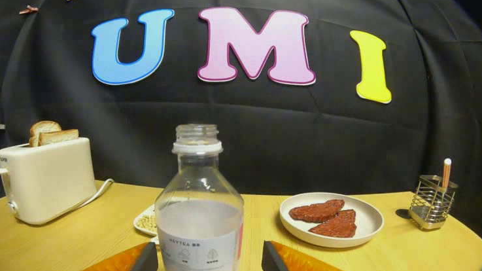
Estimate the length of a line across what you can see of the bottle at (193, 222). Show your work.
Real size ≈ 5.2 cm
Edges: (155, 222), (243, 222)
Size in the image = 243 - 155 = 88 px
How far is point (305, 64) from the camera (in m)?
0.523
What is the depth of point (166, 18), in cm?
53.6
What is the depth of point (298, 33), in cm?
50.5
